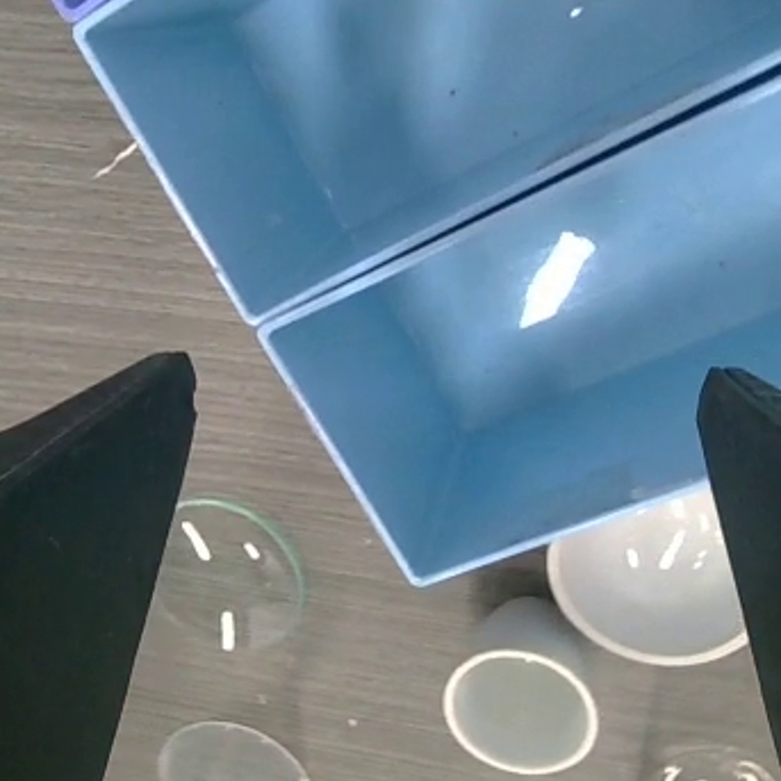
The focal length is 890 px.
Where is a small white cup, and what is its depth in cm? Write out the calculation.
Location: (518, 700)
Endpoints: (445, 707), (585, 674)
Span in the image = √((585 - 445)² + (707 - 674)²) = 144 px
True span ≈ 4.4 cm
Distance from the camera = focal length × true span / span in the image = 890 × 4.4 / 144 = 27.2 cm
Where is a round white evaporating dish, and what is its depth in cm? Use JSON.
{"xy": [645, 579], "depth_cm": 26.2}
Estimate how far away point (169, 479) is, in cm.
14.0
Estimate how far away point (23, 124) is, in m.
0.274
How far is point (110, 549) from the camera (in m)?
0.117
